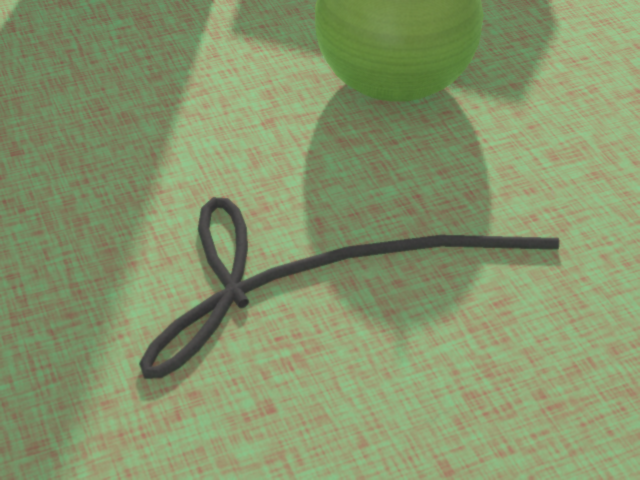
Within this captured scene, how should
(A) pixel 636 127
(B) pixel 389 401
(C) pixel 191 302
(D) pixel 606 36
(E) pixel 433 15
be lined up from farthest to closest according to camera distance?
(D) pixel 606 36
(A) pixel 636 127
(E) pixel 433 15
(C) pixel 191 302
(B) pixel 389 401

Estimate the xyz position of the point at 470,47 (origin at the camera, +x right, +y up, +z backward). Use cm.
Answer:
(6.3, 8.1, -50.8)

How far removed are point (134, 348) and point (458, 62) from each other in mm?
185

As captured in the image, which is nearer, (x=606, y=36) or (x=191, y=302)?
(x=191, y=302)

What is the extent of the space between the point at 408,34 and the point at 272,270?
115 mm

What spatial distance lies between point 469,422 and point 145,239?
146 millimetres

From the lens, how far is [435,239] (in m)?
0.46

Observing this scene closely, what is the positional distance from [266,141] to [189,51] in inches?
2.99

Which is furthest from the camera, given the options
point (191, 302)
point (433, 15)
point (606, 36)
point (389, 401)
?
point (606, 36)

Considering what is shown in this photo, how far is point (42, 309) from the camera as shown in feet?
1.44

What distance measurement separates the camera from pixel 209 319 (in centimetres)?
43.1

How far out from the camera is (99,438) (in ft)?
1.30

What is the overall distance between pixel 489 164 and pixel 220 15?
0.16 metres

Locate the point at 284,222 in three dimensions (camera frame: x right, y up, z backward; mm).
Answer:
(-14, 7, -475)

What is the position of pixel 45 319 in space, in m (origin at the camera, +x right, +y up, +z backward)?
(-0.099, -0.029, -0.435)

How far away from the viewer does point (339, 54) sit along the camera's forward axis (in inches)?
19.90

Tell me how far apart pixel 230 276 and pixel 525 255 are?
11.3cm

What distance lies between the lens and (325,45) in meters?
0.51

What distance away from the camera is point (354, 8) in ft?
1.62

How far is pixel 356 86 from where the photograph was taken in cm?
51.6

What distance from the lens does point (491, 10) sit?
59.1 centimetres

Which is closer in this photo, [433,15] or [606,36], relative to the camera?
[433,15]

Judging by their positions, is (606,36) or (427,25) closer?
(427,25)
